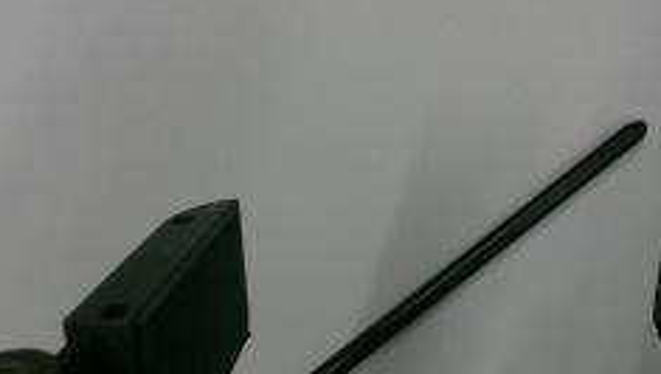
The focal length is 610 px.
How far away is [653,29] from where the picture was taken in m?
0.158

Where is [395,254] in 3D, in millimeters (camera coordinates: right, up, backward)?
(18, -18, -163)

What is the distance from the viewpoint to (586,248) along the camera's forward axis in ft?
0.499

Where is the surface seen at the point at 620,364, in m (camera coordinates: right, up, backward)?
(0.073, -0.045, -0.145)

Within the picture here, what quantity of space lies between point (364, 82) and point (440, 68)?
0.071 feet

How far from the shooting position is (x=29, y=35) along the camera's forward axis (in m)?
0.199

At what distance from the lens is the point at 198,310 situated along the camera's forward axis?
8.2 centimetres

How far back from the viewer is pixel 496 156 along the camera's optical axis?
16.2 centimetres

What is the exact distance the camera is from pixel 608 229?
0.152 m

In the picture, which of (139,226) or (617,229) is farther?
(139,226)

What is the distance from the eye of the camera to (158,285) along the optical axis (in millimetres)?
75

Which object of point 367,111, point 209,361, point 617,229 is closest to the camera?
point 209,361

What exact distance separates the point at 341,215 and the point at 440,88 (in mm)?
44

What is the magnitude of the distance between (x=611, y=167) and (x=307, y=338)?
0.304 feet

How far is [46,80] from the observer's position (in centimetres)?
19.5

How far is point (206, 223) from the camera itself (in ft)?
0.297

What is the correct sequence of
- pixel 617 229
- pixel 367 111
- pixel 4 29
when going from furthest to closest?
pixel 4 29
pixel 367 111
pixel 617 229

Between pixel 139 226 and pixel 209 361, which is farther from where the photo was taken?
pixel 139 226

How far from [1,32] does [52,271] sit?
77mm

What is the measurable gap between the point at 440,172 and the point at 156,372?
108 mm

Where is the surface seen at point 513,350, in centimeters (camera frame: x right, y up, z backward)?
(4.7, -4.2, -15.2)

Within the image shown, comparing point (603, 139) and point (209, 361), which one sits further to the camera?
point (603, 139)

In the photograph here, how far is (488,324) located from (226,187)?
3.20 inches
